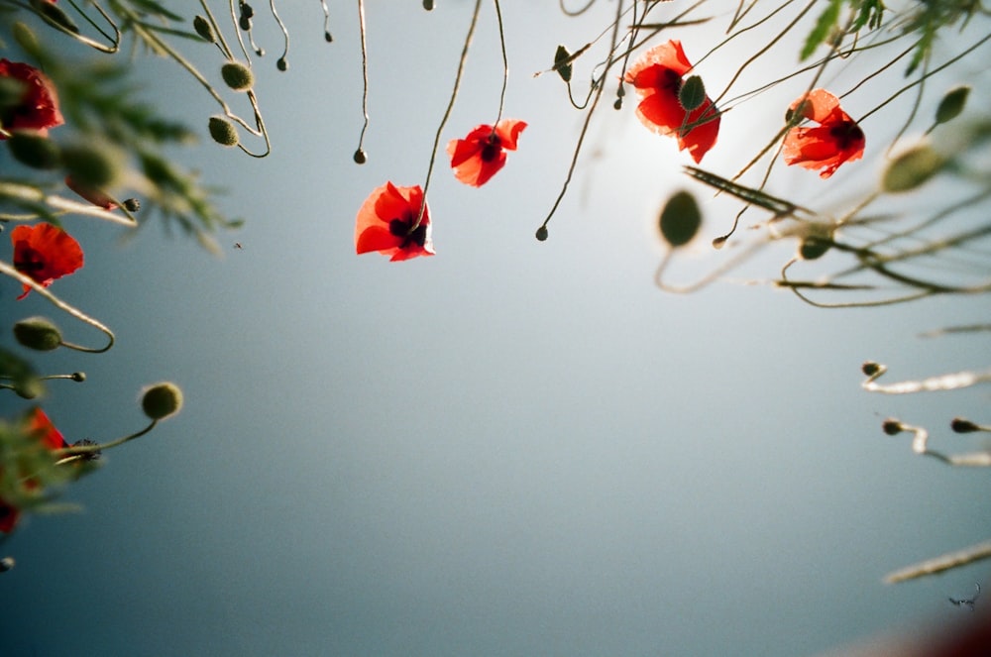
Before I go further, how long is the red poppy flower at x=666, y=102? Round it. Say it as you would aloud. three inches
